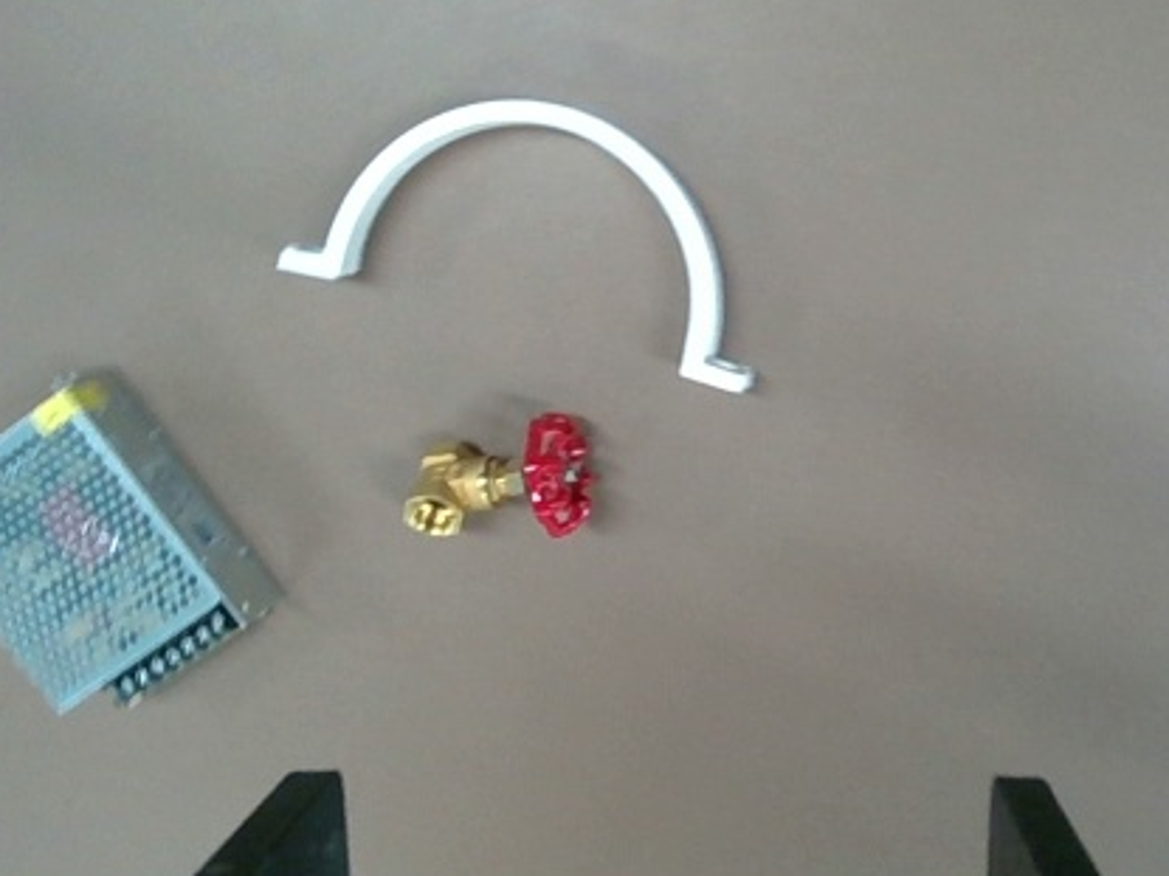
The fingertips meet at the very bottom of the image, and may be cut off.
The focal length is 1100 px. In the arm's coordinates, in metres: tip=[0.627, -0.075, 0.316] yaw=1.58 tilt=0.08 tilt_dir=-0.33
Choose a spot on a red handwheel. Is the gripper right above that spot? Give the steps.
Red handwheel: pixel (559, 474)
Going straight down, the gripper lands at: (731, 446)
Gap right in the image ≈ -0.068 m
Gap up in the image ≈ -0.003 m
Image right, in the arm's axes = (cos(yaw), sin(yaw)) = (cos(1.58), sin(1.58)) = (-0.009, 1.000)
Image up, in the arm's axes = (-sin(yaw), cos(yaw)) = (-1.000, -0.009)
Move = gap right × image right + gap up × image up = -0.068 × (-0.009, 1.000) + (-0.003) × (-1.000, -0.009) = (0.004, -0.068) m
New position = tip + move = (0.627, -0.075) + (0.004, -0.068) = (0.631, -0.143) m
Distance to move = √(0.004² + (-0.068)²) = 0.068 m
Lined up (within 0.02 m)? 0.068 ≥ 0.02, so no
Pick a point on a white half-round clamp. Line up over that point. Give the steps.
White half-round clamp: pixel (528, 116)
Going straight down, the gripper lands at: (731, 446)
Gap right in the image ≈ -0.079 m
Gap up in the image ≈ 0.140 m
Image right, in the arm's axes = (cos(yaw), sin(yaw)) = (cos(1.58), sin(1.58)) = (-0.009, 1.000)
Image up, in the arm's axes = (-sin(yaw), cos(yaw)) = (-1.000, -0.009)
Move = gap right × image right + gap up × image up = -0.079 × (-0.009, 1.000) + 0.140 × (-1.000, -0.009) = (-0.139, -0.080) m
New position = tip + move = (0.627, -0.075) + (-0.139, -0.080) = (0.488, -0.155) m
Distance to move = √((-0.139)² + (-0.080)²) = 0.160 m
Lined up before moving (within 0.02 m)? 0.160 ≥ 0.02, so no
